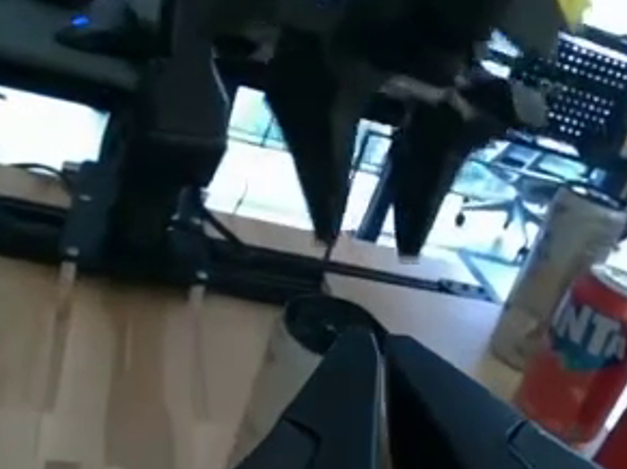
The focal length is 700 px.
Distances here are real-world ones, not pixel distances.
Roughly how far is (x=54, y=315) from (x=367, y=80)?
345 millimetres

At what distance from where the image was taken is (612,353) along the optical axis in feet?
1.513

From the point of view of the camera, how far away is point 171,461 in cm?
42.9

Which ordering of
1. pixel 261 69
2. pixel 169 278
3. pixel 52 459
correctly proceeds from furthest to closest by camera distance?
pixel 169 278, pixel 52 459, pixel 261 69

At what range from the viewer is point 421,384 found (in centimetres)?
8.3

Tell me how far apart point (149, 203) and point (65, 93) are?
0.425 m

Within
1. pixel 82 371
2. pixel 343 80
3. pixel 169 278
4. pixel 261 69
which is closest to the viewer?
pixel 343 80

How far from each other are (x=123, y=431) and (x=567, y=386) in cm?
30.0

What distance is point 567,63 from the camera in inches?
89.10

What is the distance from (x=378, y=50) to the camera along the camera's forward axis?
0.998 feet

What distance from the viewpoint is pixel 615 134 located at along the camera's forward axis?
239.8 cm

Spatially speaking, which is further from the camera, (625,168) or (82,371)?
(625,168)

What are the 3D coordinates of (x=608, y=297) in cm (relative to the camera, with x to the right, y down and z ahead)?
(19.6, 4.2, 45.9)

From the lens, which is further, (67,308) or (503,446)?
(67,308)

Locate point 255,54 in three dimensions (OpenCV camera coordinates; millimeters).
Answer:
(-25, -79, 308)

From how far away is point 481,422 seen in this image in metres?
0.072

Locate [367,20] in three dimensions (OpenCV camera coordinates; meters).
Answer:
(0.023, -0.093, 0.302)

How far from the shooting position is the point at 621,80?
7.613 ft

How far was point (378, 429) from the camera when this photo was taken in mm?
72

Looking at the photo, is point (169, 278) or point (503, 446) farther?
point (169, 278)

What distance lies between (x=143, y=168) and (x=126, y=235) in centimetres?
6.3

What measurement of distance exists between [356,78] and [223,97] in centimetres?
28.8

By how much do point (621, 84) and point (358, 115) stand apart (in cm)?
231.6
